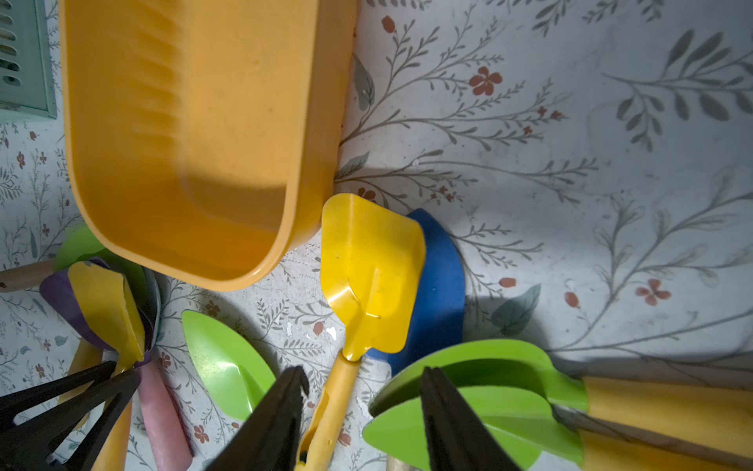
From the camera's view, does putting your hand on the left side of the yellow shovel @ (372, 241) and pushing move the yellow shovel toward the pink handle?
Answer:
No.
Calling sorted(objects, key=lambda o: o.y) on pixel coordinates with y pointing down, which is first, the yellow shovel or the pink handle?
Answer:
The yellow shovel.
Splitting the image down the middle, would the right piece hold more or less of the pink handle than the left piece?
Answer:
Less.
